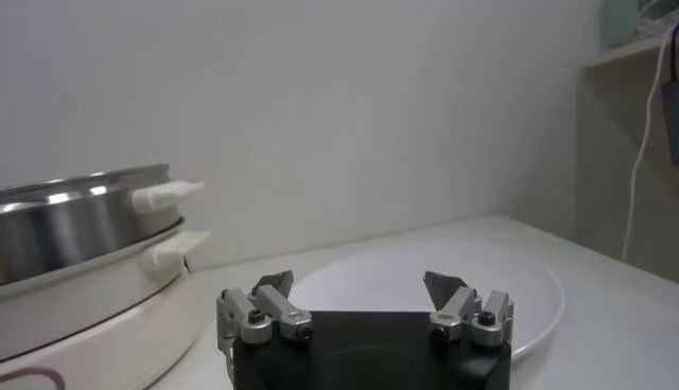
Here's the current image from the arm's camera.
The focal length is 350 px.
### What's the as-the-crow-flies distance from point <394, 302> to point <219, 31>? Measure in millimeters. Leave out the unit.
589

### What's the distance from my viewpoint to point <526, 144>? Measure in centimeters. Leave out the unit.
84.0

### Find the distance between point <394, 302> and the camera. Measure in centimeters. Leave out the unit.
44.1

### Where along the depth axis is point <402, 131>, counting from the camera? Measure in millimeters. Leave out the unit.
766

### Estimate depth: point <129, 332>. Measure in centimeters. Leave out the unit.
35.1

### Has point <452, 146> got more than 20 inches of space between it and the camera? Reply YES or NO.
YES

